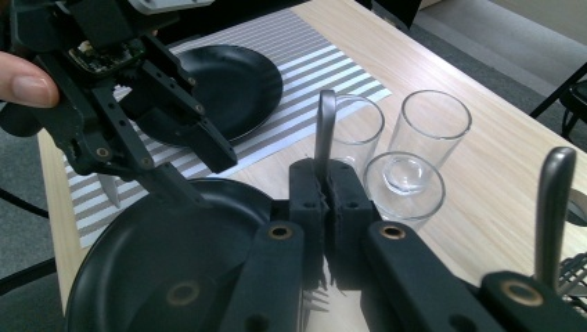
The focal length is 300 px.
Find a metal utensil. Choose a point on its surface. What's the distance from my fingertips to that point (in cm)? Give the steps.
Where the fingertips would meet: pixel (316, 182), depth: about 11.2 cm
Metal utensil: pixel (557, 172), depth: about 11.3 cm
Ahead = object depth - fingertip depth = 11.3 - 11.2 = 0.1 cm
Right of the fingertips: about 9.1 cm
Down from the fingertips: about -0.4 cm
Straight-line distance = sqrt(ahead^2 + right^2 + down^2) = sqrt(0.1^2 + 9.1^2 + (-0.4)^2) = 9.1 cm
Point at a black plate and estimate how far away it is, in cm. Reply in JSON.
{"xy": [237, 90], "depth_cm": 45.0}
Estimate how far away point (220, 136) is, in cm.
21.8
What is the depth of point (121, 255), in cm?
29.3
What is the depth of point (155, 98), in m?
0.200
